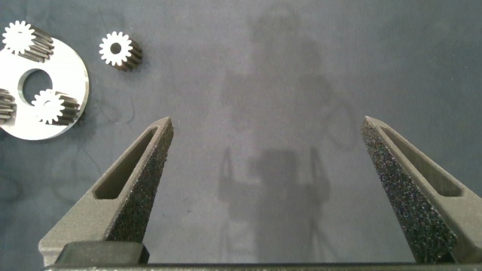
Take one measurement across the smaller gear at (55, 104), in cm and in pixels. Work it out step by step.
Real span ≈ 4.0 cm
Edges: (54, 124), (56, 91)
Span in pixels = √((56 - 54)² + (124 - 91)²) = 33 px
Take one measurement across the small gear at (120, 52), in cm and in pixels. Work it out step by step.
Real span ≈ 3.9 cm
Edges: (113, 66), (128, 37)
Span in pixels = √((128 - 113)² + (66 - 37)²) = 33 px
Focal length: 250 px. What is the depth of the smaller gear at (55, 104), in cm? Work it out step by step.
Depth = focal length · real span / span in pixels = 250 · 4.0 / 33 = 30.3 cm
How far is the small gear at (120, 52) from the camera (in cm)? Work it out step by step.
Depth = focal length · real span / span in pixels = 250 · 3.9 / 33 = 29.5 cm
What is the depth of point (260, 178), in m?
0.298
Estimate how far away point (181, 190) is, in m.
0.306
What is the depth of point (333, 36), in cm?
29.9
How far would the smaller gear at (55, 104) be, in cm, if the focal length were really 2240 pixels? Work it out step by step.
Depth = focal length · real span / span in pixels = 2240 · 4.0 / 33 = 271.5 cm
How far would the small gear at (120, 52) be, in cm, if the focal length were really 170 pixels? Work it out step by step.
Depth = focal length · real span / span in pixels = 170 · 3.9 / 33 = 20.1 cm
